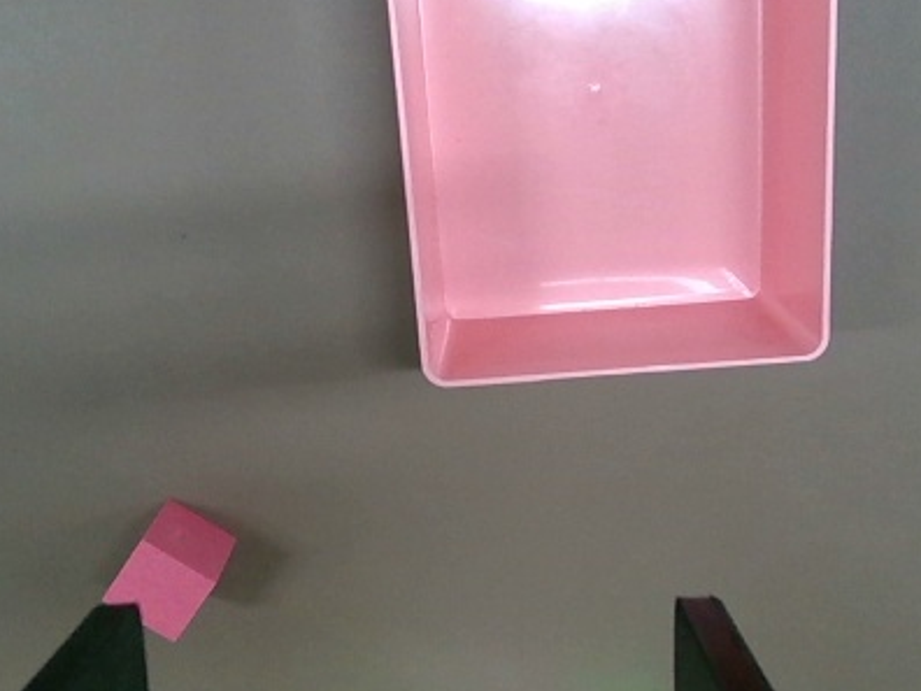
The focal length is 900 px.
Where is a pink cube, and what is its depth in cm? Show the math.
Position in the image: (173, 571)
Edge pixels: (135, 547), (208, 593)
Span in pixels = √((208 − 135)² + (593 − 547)²) = 86 px
Actual span ≈ 5.9 cm
Distance from the camera = focal length × actual span ÷ span in pixels = 900 × 5.9 ÷ 86 = 61.7 cm
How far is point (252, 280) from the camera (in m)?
0.625
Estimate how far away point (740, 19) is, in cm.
57.4
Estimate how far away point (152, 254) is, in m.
0.621
